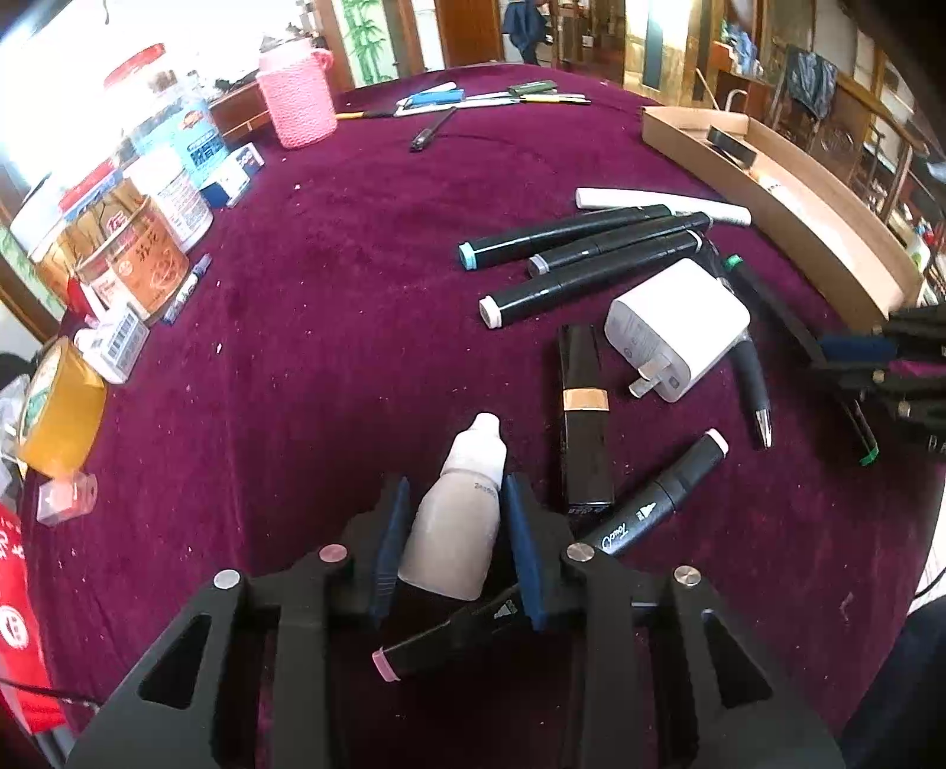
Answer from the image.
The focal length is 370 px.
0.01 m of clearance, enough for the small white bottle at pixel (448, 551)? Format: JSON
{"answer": false}
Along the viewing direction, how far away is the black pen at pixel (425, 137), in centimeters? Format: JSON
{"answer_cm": 29}
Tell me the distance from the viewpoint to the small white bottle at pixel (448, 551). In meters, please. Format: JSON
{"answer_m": 0.09}
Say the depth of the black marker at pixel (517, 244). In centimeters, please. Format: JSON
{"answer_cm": 18}
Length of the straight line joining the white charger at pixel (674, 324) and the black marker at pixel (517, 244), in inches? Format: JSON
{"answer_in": 4}
